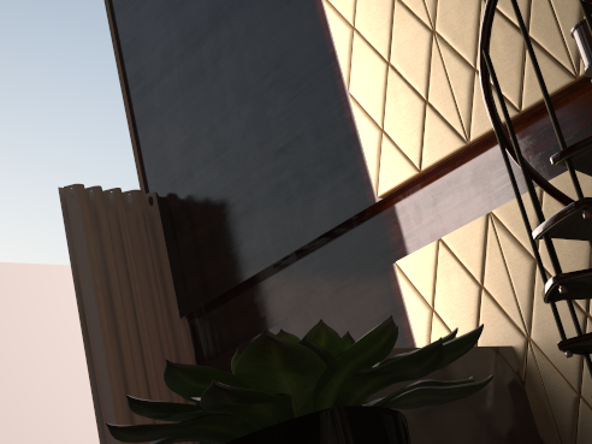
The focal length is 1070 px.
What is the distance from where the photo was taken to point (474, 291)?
4760 millimetres

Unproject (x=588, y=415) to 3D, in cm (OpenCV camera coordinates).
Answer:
(117, 78, 430)

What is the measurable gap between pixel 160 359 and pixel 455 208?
2156 millimetres

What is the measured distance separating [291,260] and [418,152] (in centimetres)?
110

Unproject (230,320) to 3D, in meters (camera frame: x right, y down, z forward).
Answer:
(-0.38, 0.57, 6.18)

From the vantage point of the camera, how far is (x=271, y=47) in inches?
235

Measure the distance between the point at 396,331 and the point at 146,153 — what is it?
629 cm

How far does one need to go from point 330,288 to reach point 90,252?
151 cm

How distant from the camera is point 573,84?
4.49m

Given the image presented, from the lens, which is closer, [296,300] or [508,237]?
[508,237]

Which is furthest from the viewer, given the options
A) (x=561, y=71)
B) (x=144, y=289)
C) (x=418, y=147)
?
(x=144, y=289)

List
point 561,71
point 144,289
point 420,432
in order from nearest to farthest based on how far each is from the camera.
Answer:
point 420,432
point 561,71
point 144,289

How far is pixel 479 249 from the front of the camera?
476 centimetres

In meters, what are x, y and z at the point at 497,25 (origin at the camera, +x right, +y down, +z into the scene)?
(0.89, -0.87, 4.77)

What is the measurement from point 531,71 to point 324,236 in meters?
1.49

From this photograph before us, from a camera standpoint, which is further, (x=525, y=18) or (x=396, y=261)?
(x=396, y=261)

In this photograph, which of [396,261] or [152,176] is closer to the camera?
[396,261]

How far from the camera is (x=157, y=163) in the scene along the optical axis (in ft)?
22.0

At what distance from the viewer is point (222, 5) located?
6.32 m

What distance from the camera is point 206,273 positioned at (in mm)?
6263

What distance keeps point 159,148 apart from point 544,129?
281 cm

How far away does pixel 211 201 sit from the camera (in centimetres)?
627

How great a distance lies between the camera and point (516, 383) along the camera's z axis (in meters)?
4.52
